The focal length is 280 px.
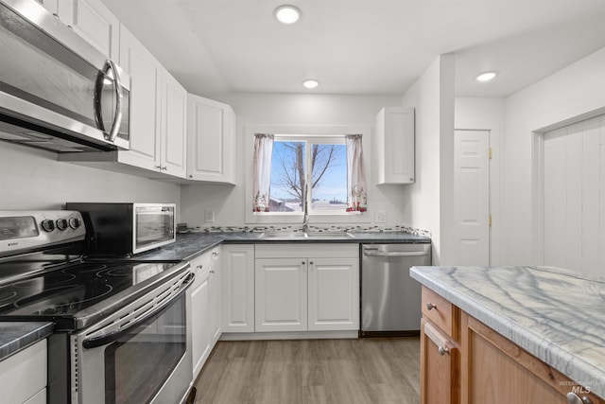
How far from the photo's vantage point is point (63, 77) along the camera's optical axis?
1.00 meters

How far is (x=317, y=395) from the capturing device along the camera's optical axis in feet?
5.68

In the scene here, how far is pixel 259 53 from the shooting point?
2.27 meters

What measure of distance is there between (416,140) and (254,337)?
2.37m

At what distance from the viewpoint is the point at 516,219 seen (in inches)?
121

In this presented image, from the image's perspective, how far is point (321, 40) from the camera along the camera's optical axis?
208 centimetres

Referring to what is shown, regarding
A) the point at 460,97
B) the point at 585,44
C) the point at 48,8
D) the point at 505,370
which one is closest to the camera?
the point at 505,370

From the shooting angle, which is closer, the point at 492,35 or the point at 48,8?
the point at 48,8

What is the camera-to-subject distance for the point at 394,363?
2074 millimetres

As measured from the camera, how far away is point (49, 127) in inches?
39.0

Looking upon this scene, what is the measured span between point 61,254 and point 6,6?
3.39 ft

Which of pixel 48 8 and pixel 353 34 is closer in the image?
pixel 48 8

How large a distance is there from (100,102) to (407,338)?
8.92ft

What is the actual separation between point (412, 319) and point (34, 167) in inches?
109

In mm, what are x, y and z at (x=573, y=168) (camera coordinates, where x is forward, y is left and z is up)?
(2617, -2535, 310)

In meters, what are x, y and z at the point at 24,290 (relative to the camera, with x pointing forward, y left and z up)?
(0.99, 0.99, -0.31)

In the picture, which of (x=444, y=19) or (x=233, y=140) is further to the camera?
(x=233, y=140)

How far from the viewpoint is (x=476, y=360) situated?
2.81 ft

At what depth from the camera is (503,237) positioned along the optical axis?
317 cm

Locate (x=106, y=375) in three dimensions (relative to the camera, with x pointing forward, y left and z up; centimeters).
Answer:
(87, 61, -54)

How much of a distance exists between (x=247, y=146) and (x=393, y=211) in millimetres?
1755

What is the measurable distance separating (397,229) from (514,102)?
1.92 metres

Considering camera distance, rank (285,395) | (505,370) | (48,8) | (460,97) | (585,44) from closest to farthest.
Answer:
(505,370) → (48,8) → (285,395) → (585,44) → (460,97)
